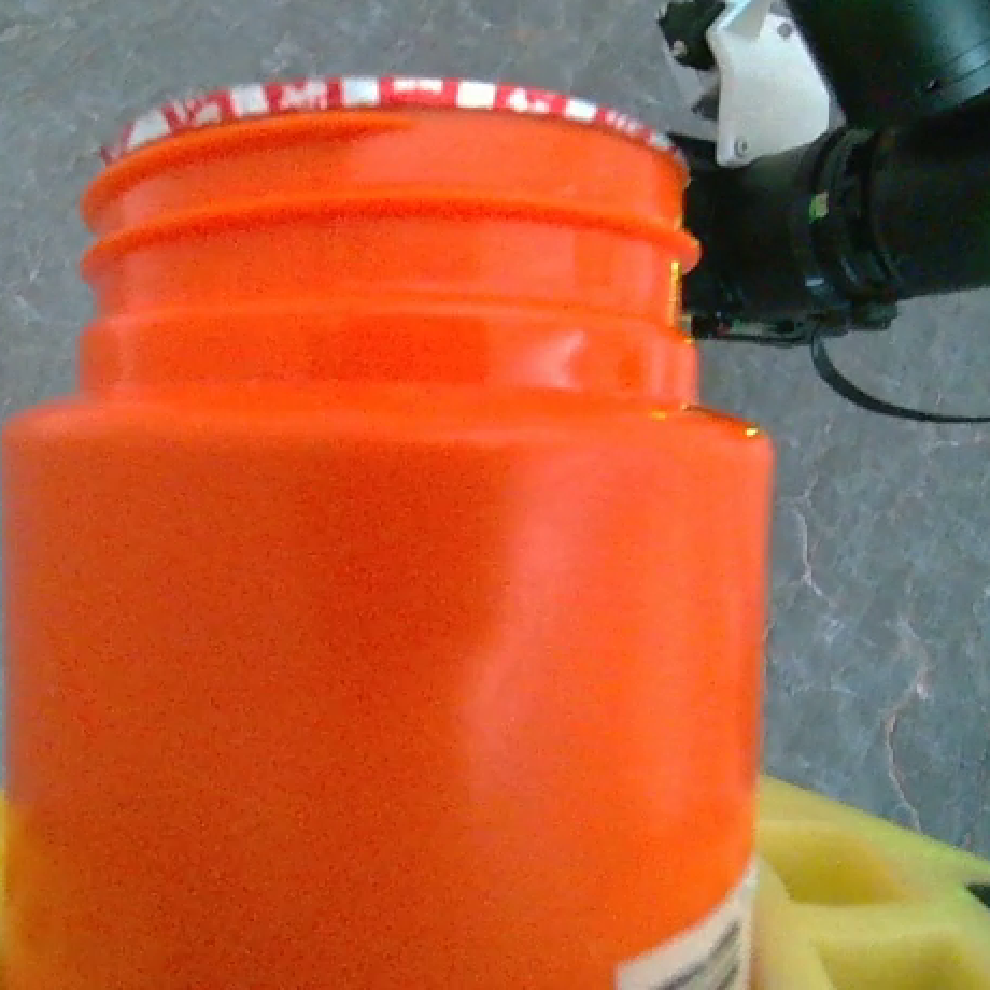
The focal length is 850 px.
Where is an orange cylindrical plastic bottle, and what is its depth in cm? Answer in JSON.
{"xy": [382, 603], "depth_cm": 4.7}
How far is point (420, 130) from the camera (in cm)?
4.9
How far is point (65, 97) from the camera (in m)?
0.37
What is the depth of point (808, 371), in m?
0.42
